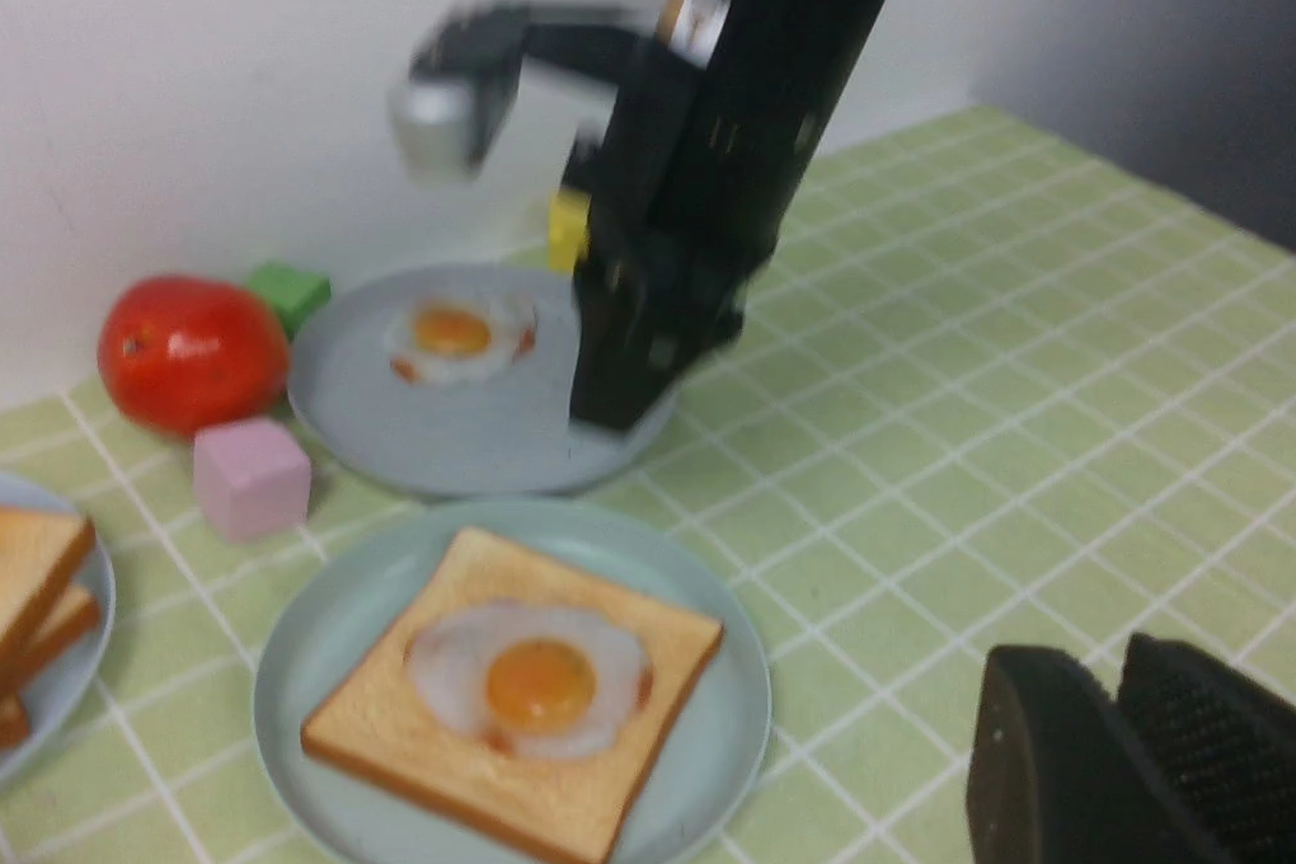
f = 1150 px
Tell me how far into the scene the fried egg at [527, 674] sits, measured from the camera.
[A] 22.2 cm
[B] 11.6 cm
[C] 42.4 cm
C
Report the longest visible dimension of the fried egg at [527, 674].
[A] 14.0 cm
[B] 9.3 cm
B
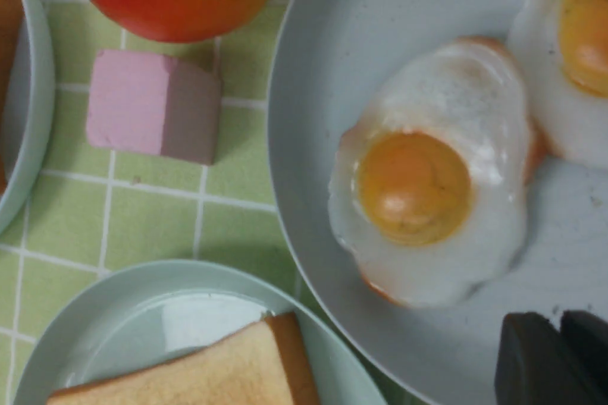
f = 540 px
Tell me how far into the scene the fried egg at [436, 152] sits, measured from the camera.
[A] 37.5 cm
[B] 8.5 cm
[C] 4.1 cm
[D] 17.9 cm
D
